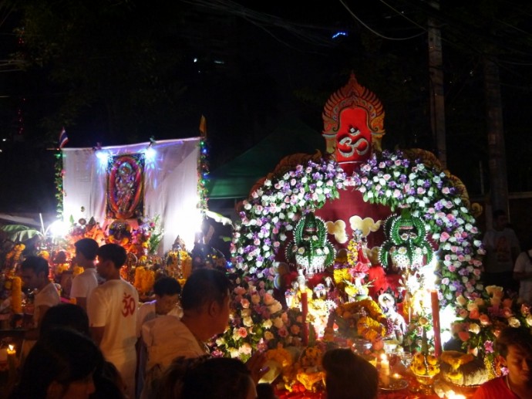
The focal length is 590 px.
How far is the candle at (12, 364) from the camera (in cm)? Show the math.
Endpoints: (10, 344), (13, 379)
Actual span ~ 26.4 cm
Span in the image = sqrt((13 - 10)**2 + (379 - 344)**2) = 35 px
Depth = focal length * actual span / span in the image = 590 * 26.4 / 35 = 445.0 cm
